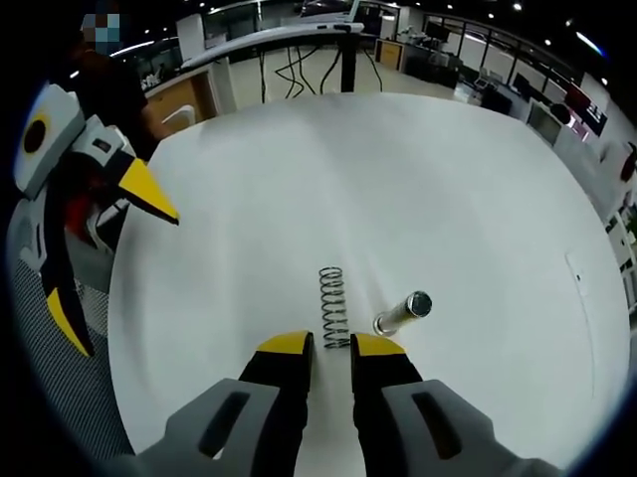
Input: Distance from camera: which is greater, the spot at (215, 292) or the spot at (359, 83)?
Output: the spot at (359, 83)
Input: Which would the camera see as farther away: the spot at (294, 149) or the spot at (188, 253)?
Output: the spot at (294, 149)
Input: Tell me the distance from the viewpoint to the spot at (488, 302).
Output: 5.2 inches
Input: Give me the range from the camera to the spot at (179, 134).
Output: 11.2 inches
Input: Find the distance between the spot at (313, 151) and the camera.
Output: 8.9 inches
